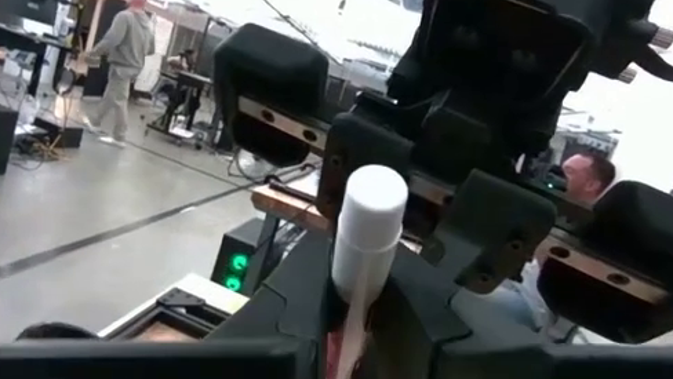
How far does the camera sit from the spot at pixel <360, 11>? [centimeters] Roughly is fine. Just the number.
462

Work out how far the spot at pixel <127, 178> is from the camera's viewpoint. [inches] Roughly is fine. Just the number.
146

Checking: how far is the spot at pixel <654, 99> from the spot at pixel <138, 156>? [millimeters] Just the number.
4867

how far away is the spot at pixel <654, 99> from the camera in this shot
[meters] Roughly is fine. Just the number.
4.07

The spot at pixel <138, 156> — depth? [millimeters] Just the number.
4416

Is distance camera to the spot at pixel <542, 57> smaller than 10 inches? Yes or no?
yes

